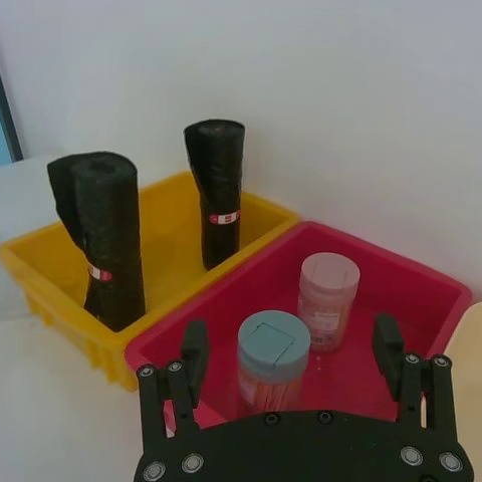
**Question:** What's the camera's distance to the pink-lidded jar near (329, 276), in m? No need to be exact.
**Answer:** 0.32 m

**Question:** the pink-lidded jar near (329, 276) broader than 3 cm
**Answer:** yes

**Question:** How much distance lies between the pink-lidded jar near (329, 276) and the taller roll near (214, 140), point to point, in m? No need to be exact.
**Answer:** 0.15 m

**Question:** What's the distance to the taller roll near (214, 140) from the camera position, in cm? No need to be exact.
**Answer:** 34 cm

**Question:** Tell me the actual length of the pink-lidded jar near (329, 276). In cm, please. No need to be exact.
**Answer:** 9 cm

